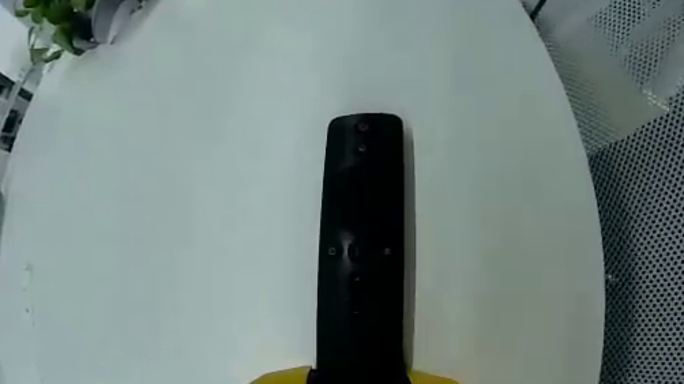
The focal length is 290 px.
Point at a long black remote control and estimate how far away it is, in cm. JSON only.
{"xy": [361, 262], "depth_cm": 11.5}
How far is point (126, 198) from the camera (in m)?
0.168
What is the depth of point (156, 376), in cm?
14.0
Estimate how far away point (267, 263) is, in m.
0.145
